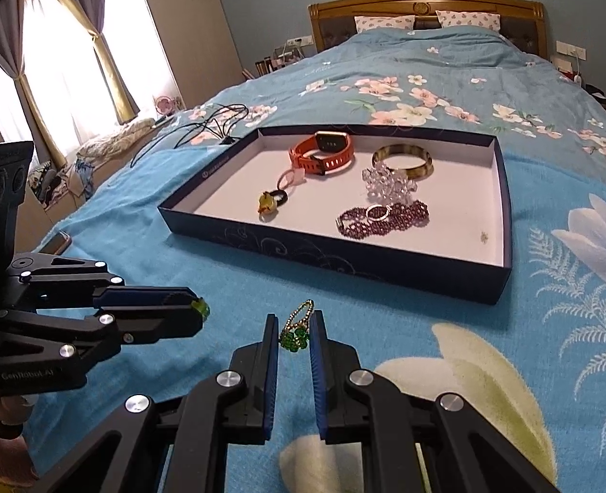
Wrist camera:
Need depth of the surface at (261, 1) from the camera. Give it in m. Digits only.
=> 1.966
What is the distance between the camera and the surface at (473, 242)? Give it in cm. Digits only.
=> 18.7
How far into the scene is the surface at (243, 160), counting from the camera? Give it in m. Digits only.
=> 0.362
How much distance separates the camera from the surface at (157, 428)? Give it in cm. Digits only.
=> 6.2
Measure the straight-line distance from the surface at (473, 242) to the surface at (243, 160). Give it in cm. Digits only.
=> 28.4
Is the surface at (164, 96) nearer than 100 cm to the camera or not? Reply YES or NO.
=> NO.
